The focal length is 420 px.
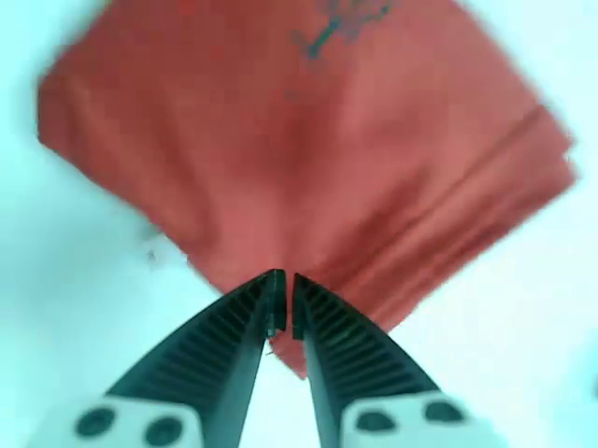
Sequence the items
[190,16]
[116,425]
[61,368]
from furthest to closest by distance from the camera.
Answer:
[61,368], [190,16], [116,425]

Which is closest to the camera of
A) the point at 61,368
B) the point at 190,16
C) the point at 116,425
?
the point at 116,425

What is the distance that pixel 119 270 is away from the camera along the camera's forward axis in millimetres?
184

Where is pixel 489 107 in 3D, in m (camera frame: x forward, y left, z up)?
(0.177, -0.076, 0.049)

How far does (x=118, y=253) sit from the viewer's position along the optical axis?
0.183 meters

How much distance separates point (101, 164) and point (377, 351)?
13.2cm

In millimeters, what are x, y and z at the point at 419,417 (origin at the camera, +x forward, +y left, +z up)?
(74, -19, -34)

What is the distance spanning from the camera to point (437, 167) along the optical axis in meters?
0.180

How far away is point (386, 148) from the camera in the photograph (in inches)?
7.02

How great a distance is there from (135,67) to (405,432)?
0.157 meters

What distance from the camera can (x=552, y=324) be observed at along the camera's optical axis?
0.198 m

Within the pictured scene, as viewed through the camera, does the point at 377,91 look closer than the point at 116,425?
No

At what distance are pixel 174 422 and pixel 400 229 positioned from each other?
0.432 ft

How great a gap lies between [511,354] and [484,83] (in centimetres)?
12.5

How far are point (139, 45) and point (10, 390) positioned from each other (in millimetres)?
164

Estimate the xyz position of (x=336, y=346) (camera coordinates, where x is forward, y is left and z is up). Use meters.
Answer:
(0.098, -0.007, -0.029)

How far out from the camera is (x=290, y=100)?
0.562 ft

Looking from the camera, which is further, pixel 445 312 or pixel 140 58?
pixel 445 312

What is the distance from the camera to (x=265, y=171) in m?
0.178

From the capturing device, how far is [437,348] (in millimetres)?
198

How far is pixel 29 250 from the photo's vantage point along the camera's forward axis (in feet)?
0.593

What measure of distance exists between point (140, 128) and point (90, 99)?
2.1 centimetres
